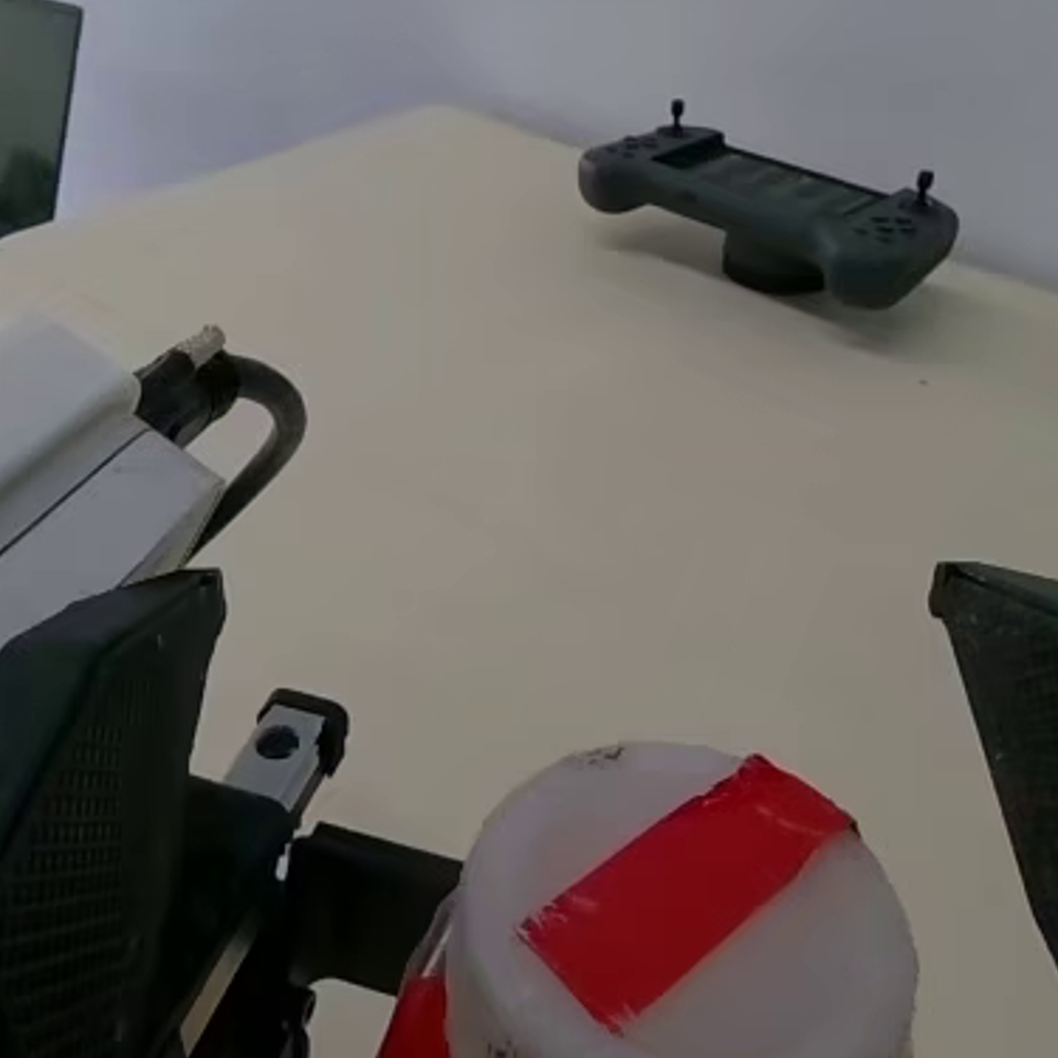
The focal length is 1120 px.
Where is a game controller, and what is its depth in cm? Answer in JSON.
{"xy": [805, 232], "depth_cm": 57.6}
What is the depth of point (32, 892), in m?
0.064
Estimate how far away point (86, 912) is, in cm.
7.2
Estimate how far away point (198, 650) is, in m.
0.094
